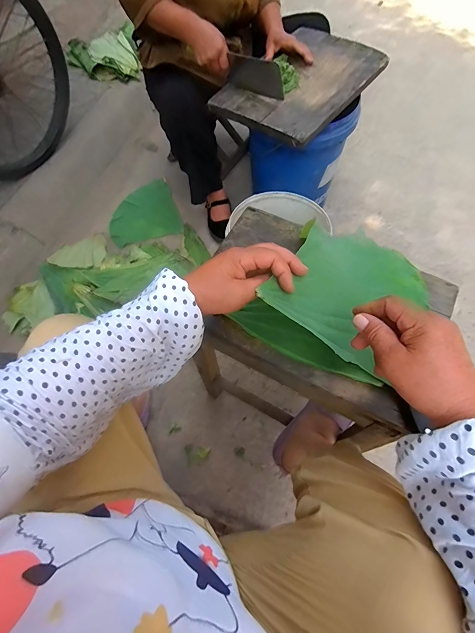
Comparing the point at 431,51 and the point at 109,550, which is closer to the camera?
the point at 109,550

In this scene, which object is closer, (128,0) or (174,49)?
(128,0)

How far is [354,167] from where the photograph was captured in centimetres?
131.9

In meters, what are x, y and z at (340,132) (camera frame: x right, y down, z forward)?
(0.275, -0.493, 0.864)

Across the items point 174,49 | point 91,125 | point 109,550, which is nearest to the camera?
point 109,550

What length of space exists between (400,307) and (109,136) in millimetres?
1657

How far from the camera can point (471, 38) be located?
6.022ft

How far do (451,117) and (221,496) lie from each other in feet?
6.260

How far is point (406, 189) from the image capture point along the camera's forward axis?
4.071 ft

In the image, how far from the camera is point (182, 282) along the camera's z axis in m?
0.356

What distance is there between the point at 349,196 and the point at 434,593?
1.237 m

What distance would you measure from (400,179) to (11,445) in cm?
145.0

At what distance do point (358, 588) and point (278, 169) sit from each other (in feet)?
3.158

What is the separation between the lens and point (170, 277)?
360mm

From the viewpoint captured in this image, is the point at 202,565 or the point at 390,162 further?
the point at 390,162

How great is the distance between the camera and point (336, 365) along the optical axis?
43.5cm

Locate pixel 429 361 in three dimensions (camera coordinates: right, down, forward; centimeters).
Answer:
(15.7, 3.7, 26.3)

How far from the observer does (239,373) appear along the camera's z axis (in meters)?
0.939

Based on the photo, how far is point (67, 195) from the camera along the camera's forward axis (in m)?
1.236

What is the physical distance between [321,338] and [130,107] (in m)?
1.623

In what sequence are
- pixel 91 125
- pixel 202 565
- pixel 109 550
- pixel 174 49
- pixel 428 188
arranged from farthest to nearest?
1. pixel 91 125
2. pixel 428 188
3. pixel 174 49
4. pixel 202 565
5. pixel 109 550

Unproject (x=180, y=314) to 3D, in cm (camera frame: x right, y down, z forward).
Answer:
(-6.2, -0.3, 35.1)

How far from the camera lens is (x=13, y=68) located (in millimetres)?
1069
